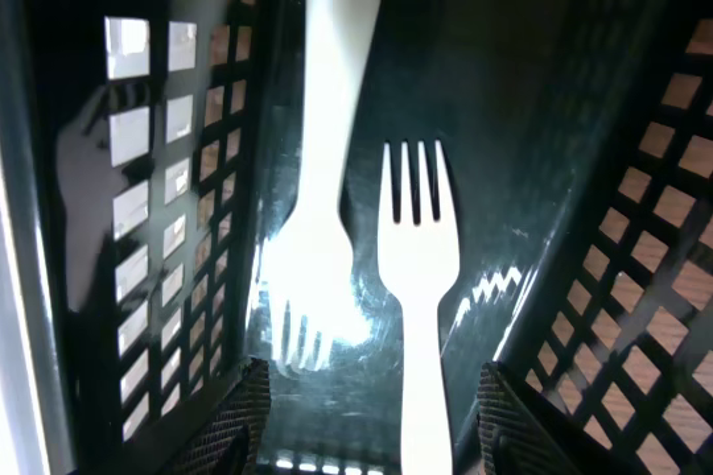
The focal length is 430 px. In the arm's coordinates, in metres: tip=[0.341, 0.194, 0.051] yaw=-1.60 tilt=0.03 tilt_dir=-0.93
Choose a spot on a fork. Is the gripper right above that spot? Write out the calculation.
Fork: at (417, 246)
Where the gripper would land: (367, 270)
Gap right in the image ≈ 0.017 m
Gap up in the image ≈ 0.010 m
Image right, in the arm's axes = (cos(yaw), sin(yaw)) = (cos(-1.60), sin(-1.60)) = (-0.029, -1.000)
Image up, in the arm's axes = (-sin(yaw), cos(yaw)) = (1.000, -0.029)
Move = gap right × image right + gap up × image up = 0.017 × (-0.029, -1.000) + 0.010 × (1.000, -0.029) = (0.010, -0.017) m
Target = tip + move = (0.341, 0.194) + (0.010, -0.017) = (0.351, 0.177) m
Length of the move = √(0.010² + (-0.017)²) = 0.01972 m
Lined up (within 0.02 m)? 0.01972 < 0.02, so yes
